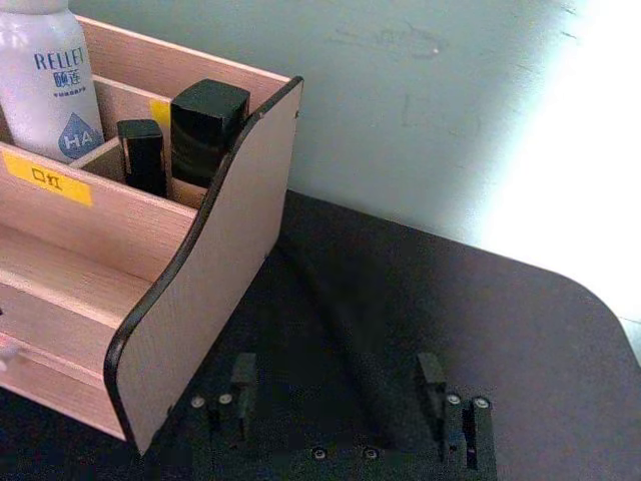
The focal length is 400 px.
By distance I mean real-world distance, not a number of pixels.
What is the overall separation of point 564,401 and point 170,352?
265 millimetres

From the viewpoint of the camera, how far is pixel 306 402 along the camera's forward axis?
238 mm

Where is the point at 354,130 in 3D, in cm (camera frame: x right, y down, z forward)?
(3.3, -10.0, 35.9)

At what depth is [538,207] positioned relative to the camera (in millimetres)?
361

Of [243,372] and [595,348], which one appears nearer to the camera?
[243,372]

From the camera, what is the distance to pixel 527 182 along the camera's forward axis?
1.146 ft

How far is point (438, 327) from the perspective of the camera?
301 millimetres

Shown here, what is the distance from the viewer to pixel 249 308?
0.279m

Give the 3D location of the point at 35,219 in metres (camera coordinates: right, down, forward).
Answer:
(-0.161, -0.012, 0.223)

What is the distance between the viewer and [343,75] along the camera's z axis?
331 millimetres

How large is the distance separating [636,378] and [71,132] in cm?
42.2

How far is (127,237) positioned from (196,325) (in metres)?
0.059

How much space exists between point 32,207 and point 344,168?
0.836 ft

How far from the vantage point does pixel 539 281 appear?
364 millimetres

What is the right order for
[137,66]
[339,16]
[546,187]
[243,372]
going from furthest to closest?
1. [546,187]
2. [339,16]
3. [137,66]
4. [243,372]

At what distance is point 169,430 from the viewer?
21.0cm

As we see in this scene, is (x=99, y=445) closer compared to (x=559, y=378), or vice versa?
(x=99, y=445)

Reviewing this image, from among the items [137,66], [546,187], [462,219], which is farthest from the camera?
[462,219]

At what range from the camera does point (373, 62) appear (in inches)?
12.54

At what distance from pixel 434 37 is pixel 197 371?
0.950 feet

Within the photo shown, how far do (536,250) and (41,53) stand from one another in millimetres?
413

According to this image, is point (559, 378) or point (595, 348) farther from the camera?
point (595, 348)

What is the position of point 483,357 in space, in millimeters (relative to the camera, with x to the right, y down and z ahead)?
(121, 86, 288)
